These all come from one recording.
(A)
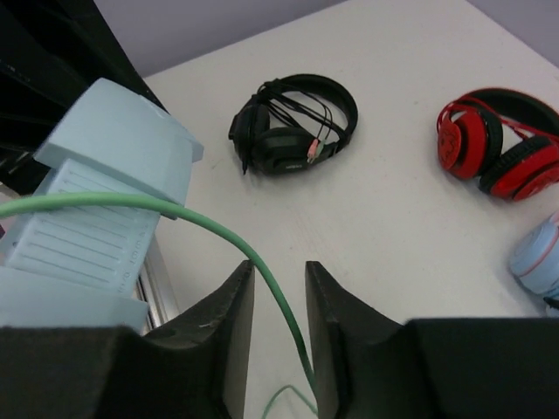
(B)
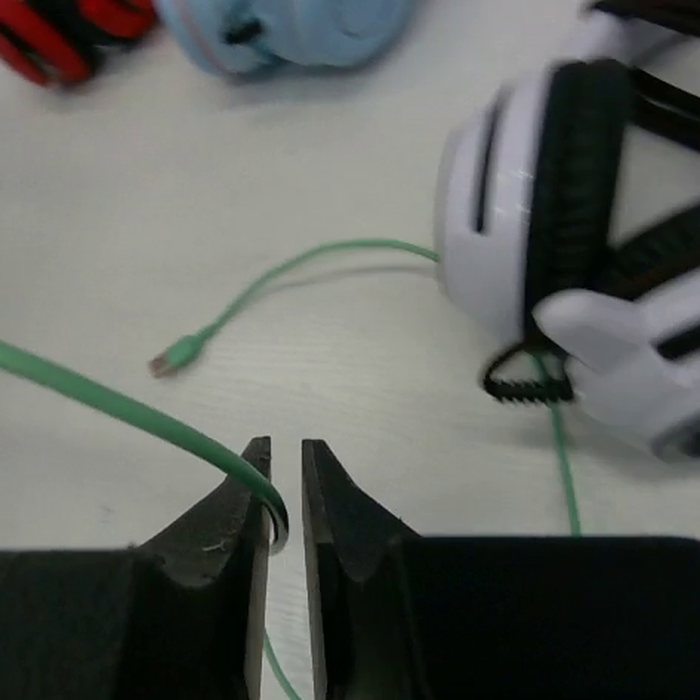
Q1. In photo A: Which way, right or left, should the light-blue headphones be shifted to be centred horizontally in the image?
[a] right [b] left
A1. b

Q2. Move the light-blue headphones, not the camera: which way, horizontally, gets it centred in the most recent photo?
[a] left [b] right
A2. b

